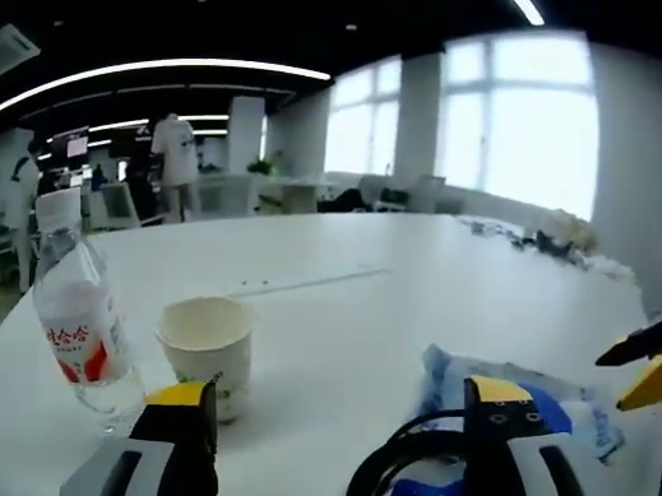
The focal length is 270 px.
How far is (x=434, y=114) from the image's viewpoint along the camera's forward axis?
261.7 centimetres

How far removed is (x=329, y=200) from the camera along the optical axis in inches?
111.79

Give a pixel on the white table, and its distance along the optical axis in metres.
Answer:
[369,318], 0.338 metres

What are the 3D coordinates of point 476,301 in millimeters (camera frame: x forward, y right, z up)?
(399, 242, -85)

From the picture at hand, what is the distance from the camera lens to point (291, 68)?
3461 mm

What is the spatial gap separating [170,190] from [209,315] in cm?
236.5

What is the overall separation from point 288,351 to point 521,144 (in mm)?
2586

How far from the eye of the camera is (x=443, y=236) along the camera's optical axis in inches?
34.09

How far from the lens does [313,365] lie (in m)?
0.24

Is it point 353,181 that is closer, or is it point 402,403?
point 402,403

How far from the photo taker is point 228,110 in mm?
4935

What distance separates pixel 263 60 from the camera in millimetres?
3200

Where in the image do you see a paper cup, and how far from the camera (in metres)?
[207,352], 0.136 metres

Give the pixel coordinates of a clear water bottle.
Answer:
(75, 324)

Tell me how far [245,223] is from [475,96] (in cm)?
263.3

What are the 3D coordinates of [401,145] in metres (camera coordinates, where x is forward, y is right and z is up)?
(3.095, 0.853, 1.263)

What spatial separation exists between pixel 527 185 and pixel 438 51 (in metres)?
1.87

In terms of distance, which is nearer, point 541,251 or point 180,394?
point 180,394

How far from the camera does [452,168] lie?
2557 millimetres

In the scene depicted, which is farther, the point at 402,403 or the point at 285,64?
the point at 285,64
